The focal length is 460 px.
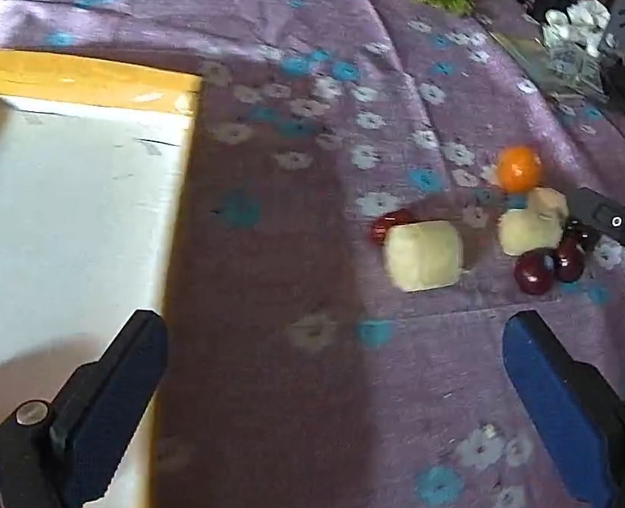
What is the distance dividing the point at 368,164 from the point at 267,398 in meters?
0.169

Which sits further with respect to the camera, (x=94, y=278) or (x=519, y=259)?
(x=519, y=259)

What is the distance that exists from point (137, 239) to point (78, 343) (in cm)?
6.6

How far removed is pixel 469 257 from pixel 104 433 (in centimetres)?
24.4

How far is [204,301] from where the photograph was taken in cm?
23.1

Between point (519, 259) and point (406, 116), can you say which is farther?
point (406, 116)

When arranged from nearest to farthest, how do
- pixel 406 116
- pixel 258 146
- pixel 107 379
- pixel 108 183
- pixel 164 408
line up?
pixel 107 379 → pixel 164 408 → pixel 108 183 → pixel 258 146 → pixel 406 116

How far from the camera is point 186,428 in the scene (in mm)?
195

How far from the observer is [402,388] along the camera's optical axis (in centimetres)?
22.6

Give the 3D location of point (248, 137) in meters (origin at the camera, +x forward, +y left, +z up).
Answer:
(0.299, 0.043, 0.076)

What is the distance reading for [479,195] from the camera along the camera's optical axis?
30.9 centimetres

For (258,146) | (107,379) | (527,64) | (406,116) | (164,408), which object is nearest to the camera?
(107,379)

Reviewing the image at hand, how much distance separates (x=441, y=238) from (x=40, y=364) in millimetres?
214

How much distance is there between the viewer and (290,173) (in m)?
0.288

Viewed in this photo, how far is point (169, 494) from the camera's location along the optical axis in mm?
177

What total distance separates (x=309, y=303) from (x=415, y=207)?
0.100m

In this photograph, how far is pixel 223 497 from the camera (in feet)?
0.596

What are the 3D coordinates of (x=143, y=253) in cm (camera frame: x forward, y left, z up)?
(23.4, 8.9, -0.2)

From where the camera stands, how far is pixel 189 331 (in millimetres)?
222

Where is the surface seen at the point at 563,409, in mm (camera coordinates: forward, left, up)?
(81, -50, -33)

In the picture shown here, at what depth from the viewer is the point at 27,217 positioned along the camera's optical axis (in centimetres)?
22.6

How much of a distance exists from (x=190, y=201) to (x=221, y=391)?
0.113 metres

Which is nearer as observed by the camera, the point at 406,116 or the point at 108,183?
the point at 108,183
